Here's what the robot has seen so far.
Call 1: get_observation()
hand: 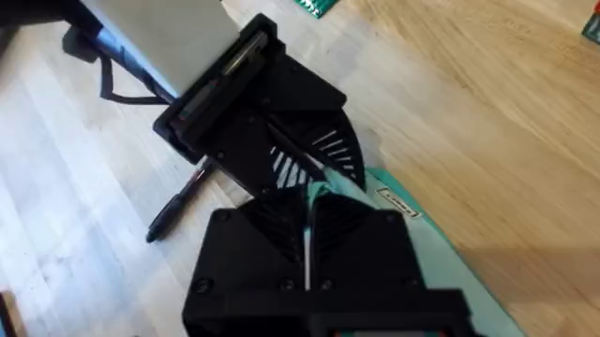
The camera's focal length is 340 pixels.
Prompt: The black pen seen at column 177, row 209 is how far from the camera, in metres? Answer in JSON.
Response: {"result_m": 0.356}

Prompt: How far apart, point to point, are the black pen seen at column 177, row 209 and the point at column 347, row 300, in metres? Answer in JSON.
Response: {"result_m": 0.294}

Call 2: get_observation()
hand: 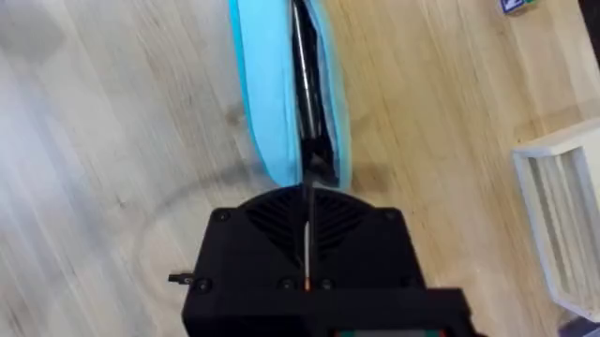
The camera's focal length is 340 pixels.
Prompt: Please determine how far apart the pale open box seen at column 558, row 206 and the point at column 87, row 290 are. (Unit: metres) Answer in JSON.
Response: {"result_m": 0.477}

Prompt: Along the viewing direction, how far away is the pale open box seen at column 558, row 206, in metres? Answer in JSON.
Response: {"result_m": 0.362}

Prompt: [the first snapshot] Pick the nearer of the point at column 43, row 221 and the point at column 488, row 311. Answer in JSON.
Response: {"result": "point at column 488, row 311"}

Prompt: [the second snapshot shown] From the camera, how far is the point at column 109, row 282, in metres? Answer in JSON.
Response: {"result_m": 0.321}

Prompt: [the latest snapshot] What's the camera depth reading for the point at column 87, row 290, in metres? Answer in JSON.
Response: {"result_m": 0.319}

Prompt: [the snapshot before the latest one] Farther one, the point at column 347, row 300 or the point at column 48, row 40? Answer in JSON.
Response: {"result": "point at column 48, row 40"}

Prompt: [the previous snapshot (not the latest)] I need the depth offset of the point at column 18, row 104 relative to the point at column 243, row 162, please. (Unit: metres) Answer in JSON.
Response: {"result_m": 0.292}

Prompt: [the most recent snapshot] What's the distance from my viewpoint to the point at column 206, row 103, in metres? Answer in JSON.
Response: {"result_m": 0.327}

